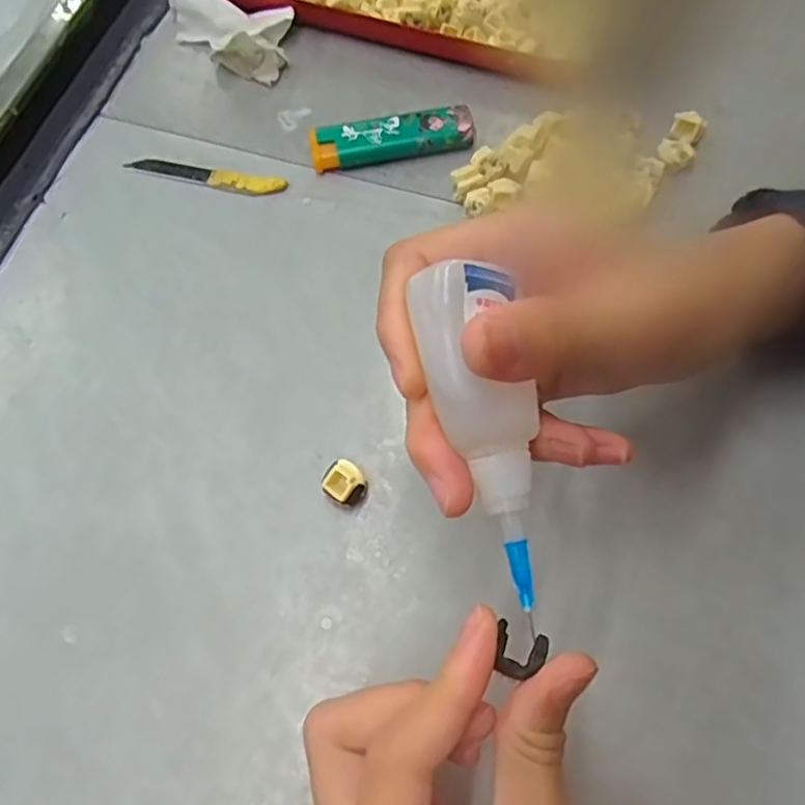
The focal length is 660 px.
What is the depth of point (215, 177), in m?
0.320
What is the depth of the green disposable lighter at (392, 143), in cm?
32.2
